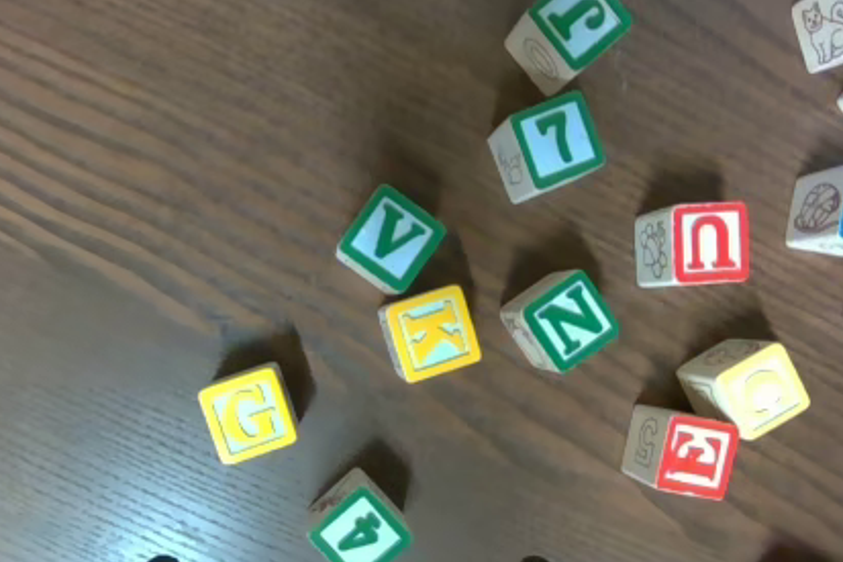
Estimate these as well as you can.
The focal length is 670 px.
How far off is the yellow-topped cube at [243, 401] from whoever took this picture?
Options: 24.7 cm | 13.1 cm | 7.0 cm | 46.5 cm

24.7 cm

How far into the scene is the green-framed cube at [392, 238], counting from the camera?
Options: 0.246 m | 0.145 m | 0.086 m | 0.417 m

0.246 m

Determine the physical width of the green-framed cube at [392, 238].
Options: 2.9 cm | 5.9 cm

2.9 cm

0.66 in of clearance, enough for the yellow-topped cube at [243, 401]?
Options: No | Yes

No

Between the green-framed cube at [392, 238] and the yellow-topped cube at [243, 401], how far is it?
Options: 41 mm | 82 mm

82 mm

